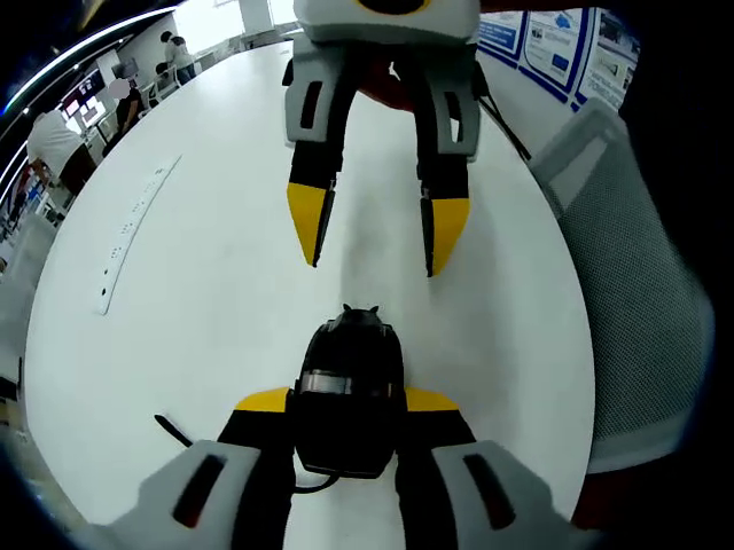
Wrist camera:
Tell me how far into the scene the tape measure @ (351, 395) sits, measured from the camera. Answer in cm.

8.1 centimetres.

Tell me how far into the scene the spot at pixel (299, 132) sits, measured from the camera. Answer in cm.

10.4 centimetres.

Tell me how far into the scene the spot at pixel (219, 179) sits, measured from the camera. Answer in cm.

25.8 centimetres.

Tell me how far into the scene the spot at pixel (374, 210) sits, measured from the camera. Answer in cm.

22.6 centimetres.

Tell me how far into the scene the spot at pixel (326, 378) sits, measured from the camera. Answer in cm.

8.7 centimetres.

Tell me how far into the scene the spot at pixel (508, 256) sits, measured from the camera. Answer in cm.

20.4 centimetres.

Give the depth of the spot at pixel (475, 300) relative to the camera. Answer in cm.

18.5 centimetres.

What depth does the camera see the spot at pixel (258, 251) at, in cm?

20.7 centimetres.

